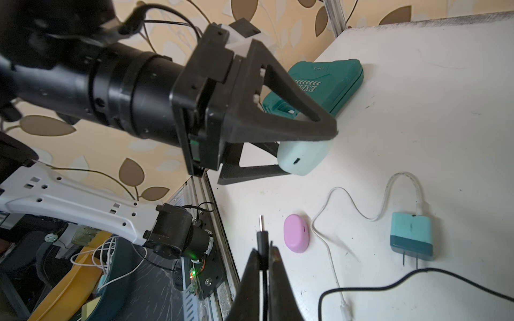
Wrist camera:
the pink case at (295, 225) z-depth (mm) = 316
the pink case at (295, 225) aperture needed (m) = 0.042
